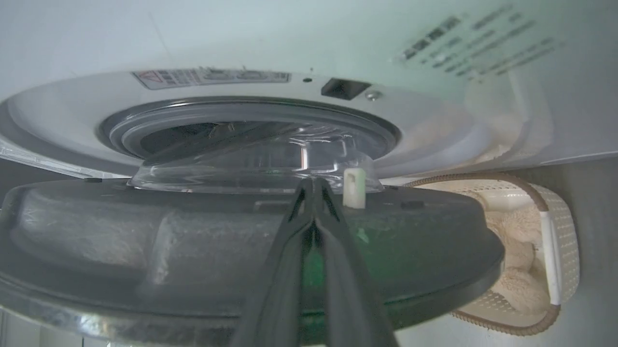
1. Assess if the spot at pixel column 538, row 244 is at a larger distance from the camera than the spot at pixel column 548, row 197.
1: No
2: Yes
2
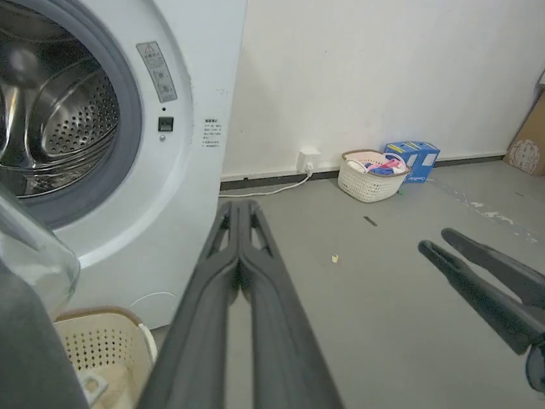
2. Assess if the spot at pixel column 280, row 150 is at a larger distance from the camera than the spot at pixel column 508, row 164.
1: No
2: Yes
1
